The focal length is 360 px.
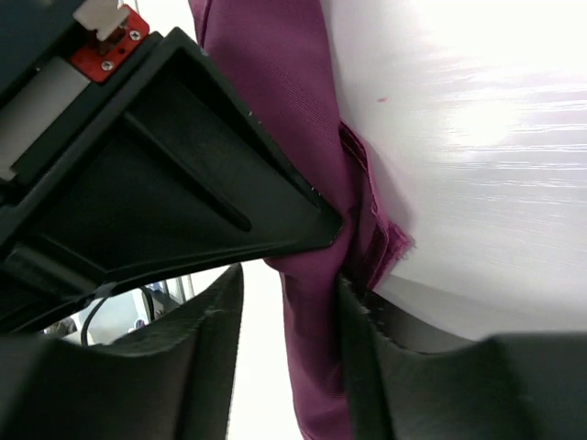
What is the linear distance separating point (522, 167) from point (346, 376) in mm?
85

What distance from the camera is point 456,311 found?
0.119m

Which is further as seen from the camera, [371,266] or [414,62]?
[371,266]

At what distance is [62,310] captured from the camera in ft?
0.286

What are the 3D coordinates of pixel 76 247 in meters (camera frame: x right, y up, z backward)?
(-0.054, -0.007, -0.089)

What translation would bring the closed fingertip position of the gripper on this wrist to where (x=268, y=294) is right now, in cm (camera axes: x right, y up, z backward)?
(-1.1, -2.1, -5.1)

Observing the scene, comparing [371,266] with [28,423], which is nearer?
[28,423]

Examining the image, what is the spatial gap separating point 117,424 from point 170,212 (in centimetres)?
5.8

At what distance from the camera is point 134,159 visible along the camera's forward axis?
93mm

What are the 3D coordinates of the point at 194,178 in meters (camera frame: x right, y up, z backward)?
(-0.026, 0.012, -0.097)

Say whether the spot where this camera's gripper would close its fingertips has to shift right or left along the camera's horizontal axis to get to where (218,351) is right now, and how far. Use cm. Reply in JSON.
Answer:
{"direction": "left", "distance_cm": 1.9}

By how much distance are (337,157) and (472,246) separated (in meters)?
0.052

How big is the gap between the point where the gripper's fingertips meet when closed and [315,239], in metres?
0.032

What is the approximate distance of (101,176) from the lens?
0.089m

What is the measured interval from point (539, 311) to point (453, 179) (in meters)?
0.044

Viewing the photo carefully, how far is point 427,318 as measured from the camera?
12.8 centimetres

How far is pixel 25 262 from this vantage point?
7.9 cm

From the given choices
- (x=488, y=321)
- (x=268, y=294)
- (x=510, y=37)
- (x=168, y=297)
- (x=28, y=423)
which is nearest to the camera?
(x=28, y=423)

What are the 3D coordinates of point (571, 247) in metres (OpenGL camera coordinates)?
(0.071, -0.007, -0.090)

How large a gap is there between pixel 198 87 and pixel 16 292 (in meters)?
0.067

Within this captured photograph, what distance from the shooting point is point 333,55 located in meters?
0.123

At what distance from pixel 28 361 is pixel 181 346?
3.8 centimetres

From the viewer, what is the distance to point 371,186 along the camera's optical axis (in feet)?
0.405

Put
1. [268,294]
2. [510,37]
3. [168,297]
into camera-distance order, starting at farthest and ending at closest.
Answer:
[168,297] → [268,294] → [510,37]

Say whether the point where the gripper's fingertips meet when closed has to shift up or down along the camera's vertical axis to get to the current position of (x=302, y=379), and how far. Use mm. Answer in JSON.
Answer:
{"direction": "down", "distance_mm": 44}

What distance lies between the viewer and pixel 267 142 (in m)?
0.106

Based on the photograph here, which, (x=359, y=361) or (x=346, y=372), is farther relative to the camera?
(x=346, y=372)
